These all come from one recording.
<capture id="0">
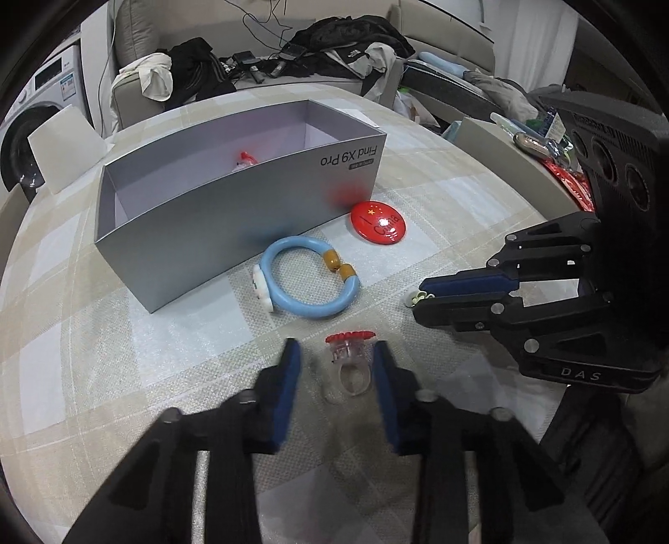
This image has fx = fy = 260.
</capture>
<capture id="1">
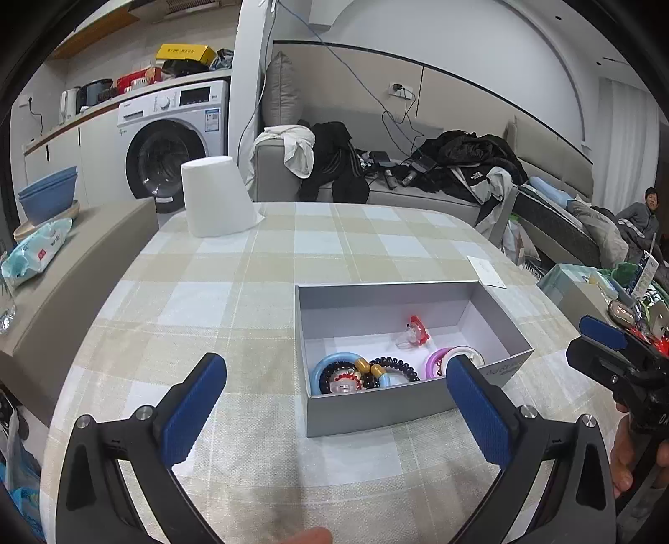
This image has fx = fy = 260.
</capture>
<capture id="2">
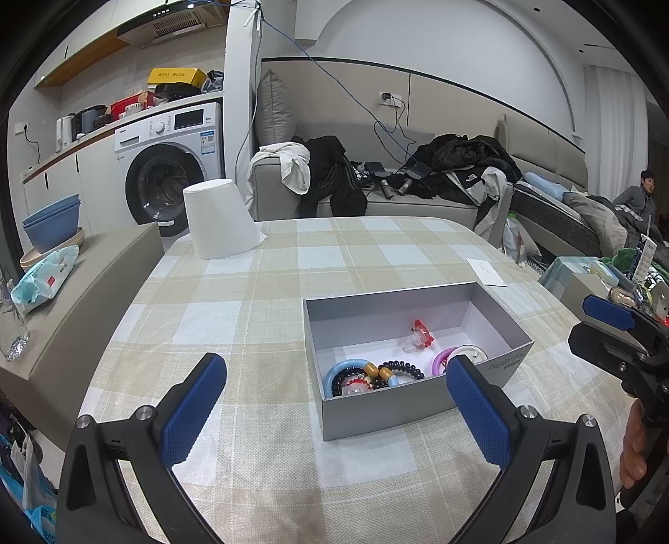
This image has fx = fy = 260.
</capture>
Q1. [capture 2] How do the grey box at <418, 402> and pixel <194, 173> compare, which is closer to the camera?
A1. grey box at <418, 402>

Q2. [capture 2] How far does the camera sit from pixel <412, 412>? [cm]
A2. 17.1

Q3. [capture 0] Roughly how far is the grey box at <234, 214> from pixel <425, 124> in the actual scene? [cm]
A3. 180.9

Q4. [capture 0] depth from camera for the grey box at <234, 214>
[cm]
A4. 12.4

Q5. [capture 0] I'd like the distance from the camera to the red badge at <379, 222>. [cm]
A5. 18.2

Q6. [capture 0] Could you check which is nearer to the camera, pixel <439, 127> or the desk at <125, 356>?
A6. desk at <125, 356>

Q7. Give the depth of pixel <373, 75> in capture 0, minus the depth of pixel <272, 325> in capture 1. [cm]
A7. 69.4

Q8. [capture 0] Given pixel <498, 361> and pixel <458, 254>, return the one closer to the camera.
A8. pixel <498, 361>

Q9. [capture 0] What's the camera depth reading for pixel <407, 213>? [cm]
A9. 20.3

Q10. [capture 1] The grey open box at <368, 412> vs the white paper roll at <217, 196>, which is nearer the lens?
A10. grey open box

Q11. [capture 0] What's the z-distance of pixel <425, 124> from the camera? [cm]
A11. 142.9

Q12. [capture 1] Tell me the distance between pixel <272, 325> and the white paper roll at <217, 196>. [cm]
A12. 23.5

